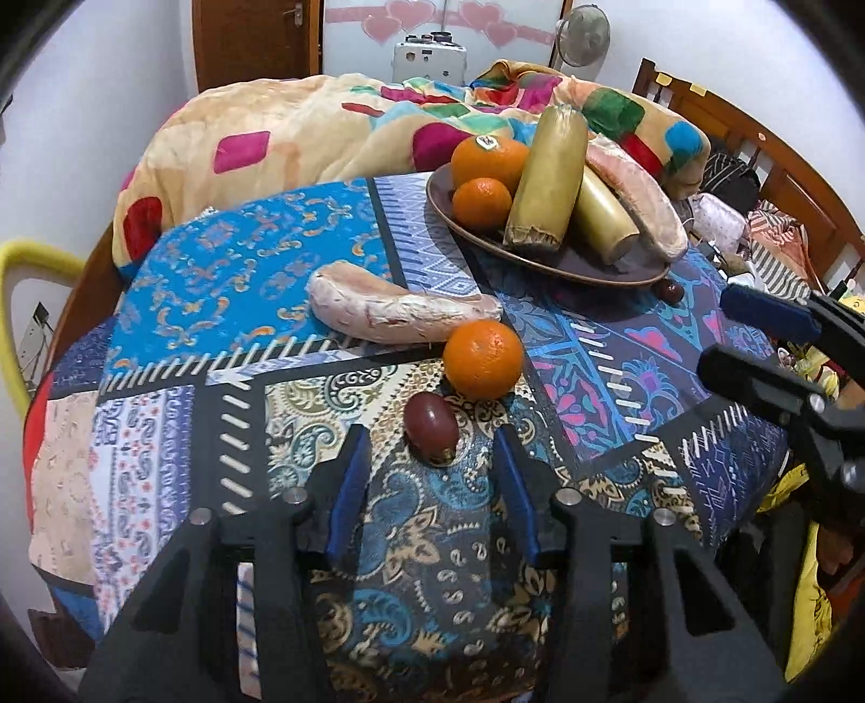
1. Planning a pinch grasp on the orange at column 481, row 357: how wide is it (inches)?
~1.3 inches.
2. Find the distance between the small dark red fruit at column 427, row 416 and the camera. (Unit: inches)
~4.7 inches.
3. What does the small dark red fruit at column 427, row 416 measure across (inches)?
~0.8 inches.
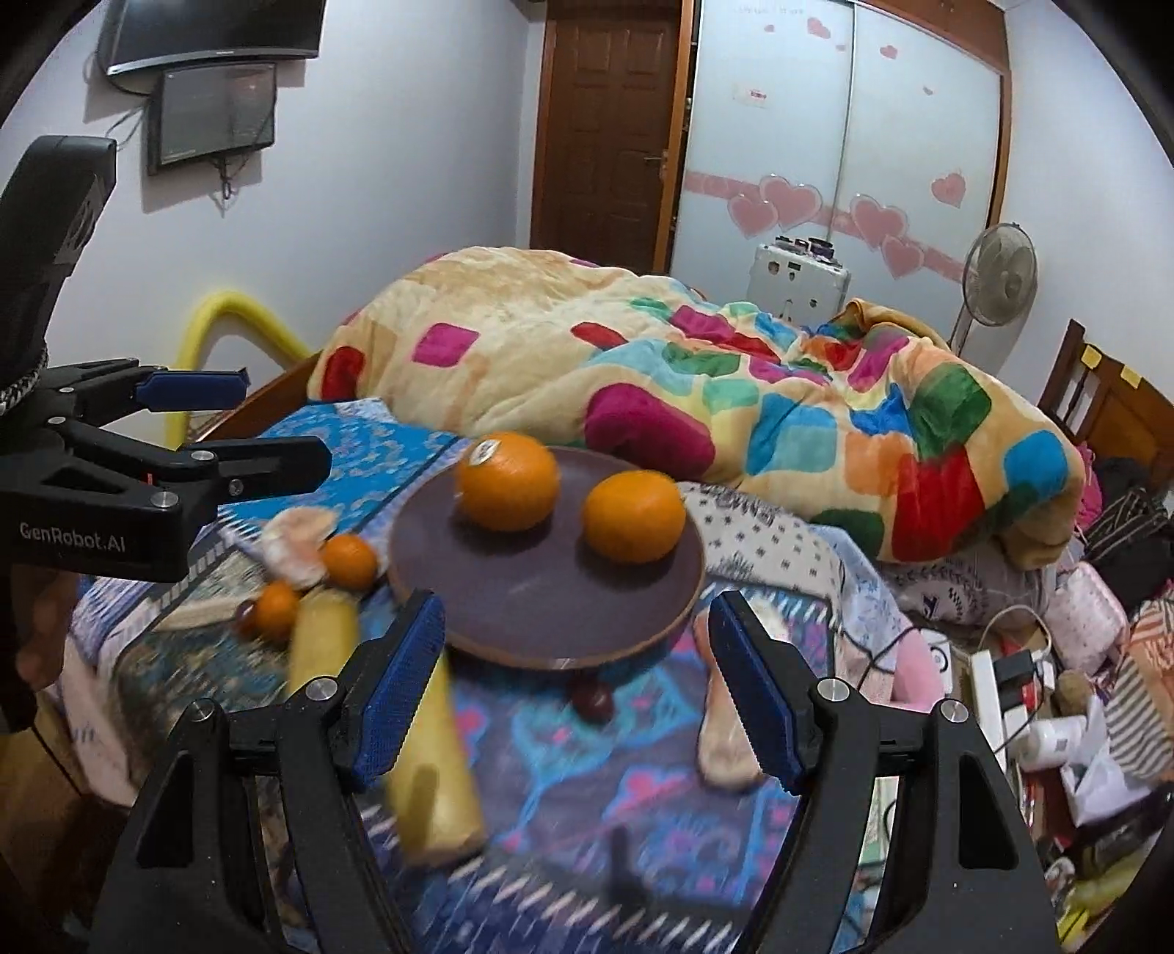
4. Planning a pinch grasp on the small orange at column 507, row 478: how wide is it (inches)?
~2.6 inches.
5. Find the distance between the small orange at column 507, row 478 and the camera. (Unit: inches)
~10.8 inches.
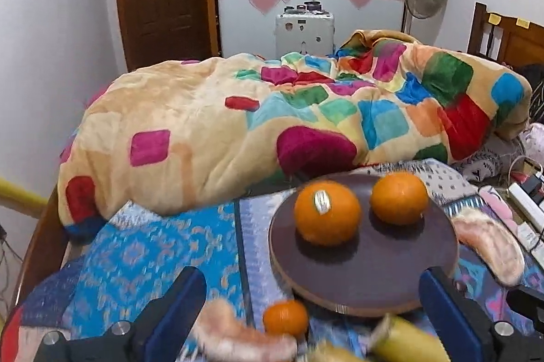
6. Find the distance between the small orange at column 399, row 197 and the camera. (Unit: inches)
~11.1 inches.
